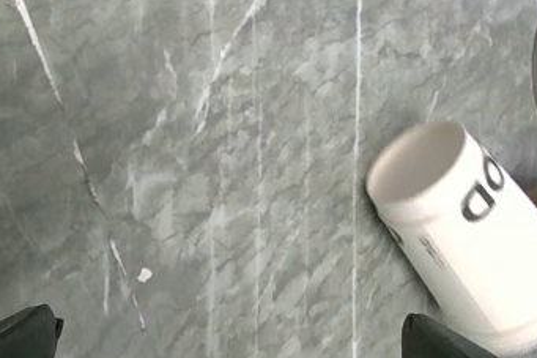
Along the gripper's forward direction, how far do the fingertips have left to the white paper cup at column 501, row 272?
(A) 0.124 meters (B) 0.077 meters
(A)
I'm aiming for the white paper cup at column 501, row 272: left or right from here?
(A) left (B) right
(B)
